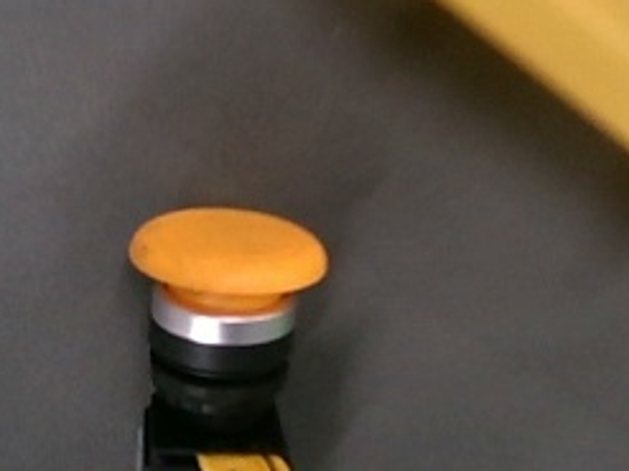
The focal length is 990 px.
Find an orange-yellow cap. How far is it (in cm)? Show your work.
Location: (230, 260)
Edges: (130, 253), (325, 269)
Span in the image = sqrt((325 - 130)^2 + (269 - 253)^2) = 196 px
Real span ≈ 3.7 cm
Depth = focal length * real span / span in the image = 990 * 3.7 / 196 = 18.7 cm
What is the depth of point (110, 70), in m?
0.203
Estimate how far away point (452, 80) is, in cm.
21.3
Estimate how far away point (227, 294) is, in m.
0.184
